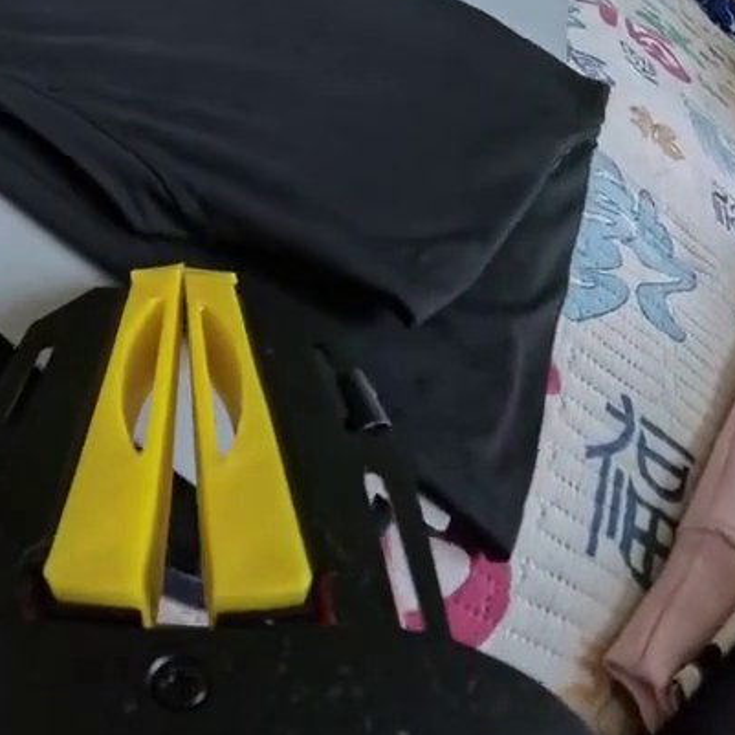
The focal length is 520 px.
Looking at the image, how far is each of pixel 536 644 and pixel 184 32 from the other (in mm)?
354

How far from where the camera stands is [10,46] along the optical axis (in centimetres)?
19.7

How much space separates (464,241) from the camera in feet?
0.792

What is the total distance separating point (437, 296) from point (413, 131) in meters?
0.111

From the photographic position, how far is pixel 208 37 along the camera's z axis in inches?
9.87

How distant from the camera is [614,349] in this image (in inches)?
11.39

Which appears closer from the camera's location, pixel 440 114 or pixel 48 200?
pixel 48 200

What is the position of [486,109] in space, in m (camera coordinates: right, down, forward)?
(0.084, -0.157, 0.308)

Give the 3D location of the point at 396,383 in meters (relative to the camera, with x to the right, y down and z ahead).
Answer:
(0.011, 0.006, 0.202)

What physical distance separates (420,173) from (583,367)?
0.131m

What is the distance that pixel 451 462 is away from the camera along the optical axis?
20.1cm

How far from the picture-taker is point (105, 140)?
7.38 inches

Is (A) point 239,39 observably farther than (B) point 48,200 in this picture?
Yes

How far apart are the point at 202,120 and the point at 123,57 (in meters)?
0.068

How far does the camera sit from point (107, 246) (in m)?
0.175

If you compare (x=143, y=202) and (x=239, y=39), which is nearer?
(x=143, y=202)

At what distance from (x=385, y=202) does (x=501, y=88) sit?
0.169 metres

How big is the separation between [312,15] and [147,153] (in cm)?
18.1

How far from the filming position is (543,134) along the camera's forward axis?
0.319m

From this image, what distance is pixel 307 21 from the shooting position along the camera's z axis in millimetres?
289

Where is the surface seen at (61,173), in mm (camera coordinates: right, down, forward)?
(-125, -81, 179)
